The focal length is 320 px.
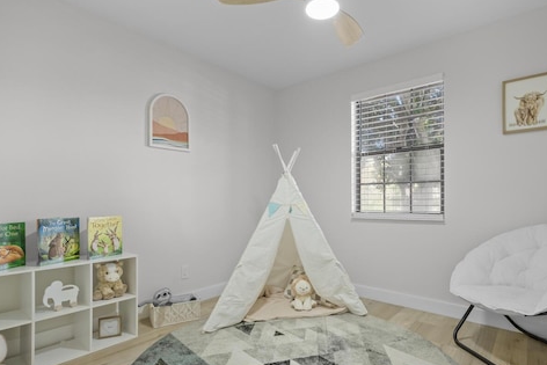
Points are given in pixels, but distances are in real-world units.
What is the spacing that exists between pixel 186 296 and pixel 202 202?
0.91 metres

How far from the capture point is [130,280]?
2.47 meters

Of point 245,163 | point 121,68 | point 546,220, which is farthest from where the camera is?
point 245,163

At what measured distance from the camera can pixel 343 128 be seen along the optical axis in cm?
337

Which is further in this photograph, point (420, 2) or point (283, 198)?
point (283, 198)

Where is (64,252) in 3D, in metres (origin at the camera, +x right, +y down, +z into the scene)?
(-1.35, 0.46, 2.19)

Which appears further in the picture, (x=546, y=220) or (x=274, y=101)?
(x=274, y=101)

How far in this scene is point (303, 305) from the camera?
2.68 metres

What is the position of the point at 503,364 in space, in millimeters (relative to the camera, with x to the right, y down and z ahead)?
(1413, 1117, 1766)

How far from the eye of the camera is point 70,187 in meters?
2.44

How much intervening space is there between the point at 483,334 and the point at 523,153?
1392 mm

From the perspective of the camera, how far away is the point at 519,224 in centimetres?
223

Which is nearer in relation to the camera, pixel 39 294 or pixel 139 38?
pixel 39 294

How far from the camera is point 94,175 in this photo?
8.42ft

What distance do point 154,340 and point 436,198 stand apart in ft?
8.35

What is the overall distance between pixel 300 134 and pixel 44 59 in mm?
2348

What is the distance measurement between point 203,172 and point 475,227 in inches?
100

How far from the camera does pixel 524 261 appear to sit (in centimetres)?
200

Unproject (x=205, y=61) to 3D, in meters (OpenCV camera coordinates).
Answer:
(-0.66, -1.19, 3.32)

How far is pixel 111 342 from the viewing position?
7.48ft

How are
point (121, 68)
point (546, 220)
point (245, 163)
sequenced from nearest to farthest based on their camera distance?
point (546, 220) < point (121, 68) < point (245, 163)

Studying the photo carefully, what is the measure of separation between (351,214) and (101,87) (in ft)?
8.13

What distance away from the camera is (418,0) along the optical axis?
2.20m
